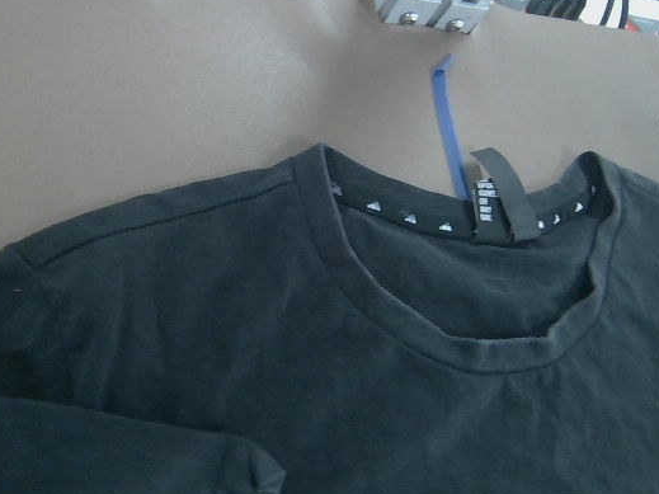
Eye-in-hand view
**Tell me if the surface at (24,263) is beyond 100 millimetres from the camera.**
Yes

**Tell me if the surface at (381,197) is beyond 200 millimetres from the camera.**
Yes

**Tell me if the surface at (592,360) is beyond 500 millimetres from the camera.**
No

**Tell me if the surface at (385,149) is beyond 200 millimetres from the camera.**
Yes

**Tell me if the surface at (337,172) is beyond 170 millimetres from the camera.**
Yes

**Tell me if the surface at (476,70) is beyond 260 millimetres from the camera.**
Yes

